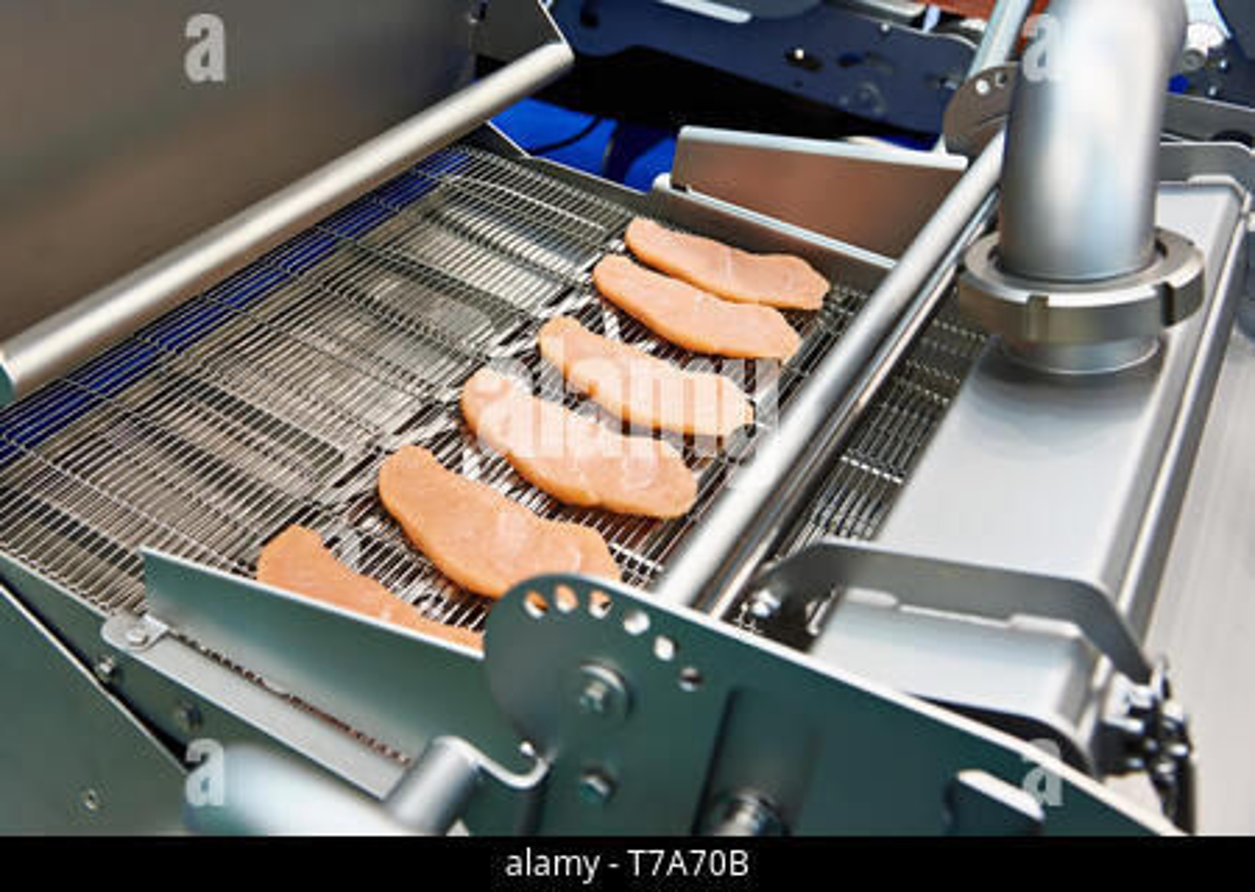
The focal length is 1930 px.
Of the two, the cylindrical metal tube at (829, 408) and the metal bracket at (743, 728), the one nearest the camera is the metal bracket.
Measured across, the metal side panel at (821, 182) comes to 0.1 m.
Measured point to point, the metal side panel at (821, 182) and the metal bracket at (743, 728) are 1.0 m apart.
